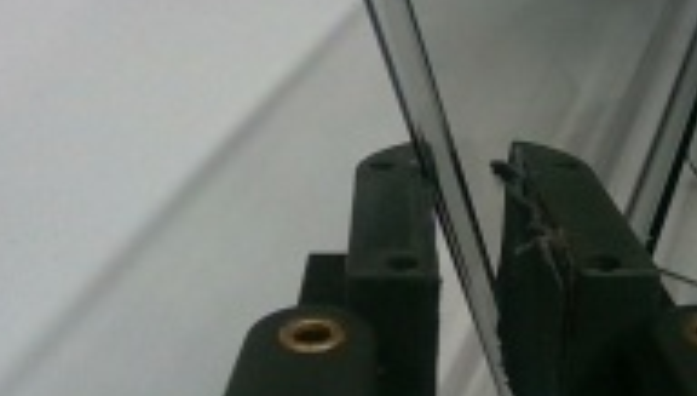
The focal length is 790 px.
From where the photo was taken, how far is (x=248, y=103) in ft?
0.80

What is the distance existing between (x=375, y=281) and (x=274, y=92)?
0.18 m

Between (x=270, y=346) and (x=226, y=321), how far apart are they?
12.4 cm

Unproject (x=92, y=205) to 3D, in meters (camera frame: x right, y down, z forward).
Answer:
(-0.069, 0.002, 0.218)

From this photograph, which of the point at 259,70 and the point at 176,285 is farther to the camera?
the point at 259,70

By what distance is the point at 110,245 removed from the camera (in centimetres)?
20.8

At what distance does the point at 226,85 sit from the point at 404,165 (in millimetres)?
152

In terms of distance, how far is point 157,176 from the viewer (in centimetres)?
22.5

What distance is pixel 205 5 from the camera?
0.28 meters

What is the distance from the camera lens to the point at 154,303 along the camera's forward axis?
7.70 inches

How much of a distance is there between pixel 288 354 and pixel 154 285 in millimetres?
137

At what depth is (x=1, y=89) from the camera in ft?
0.82

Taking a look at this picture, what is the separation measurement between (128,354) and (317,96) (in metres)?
0.10

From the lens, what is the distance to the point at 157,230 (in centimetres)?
21.1

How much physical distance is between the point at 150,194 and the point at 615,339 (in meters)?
0.17

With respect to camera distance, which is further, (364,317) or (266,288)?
(266,288)

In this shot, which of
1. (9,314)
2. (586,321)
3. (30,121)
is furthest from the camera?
(30,121)

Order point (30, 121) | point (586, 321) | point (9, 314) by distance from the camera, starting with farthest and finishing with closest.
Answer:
point (30, 121), point (9, 314), point (586, 321)

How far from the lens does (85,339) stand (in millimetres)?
189

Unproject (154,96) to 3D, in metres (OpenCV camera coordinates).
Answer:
(-0.060, -0.032, 0.248)

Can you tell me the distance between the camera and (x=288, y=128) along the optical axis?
0.778 feet

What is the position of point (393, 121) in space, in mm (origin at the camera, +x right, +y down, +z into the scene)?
(14, -23, 239)

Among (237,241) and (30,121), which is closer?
(237,241)
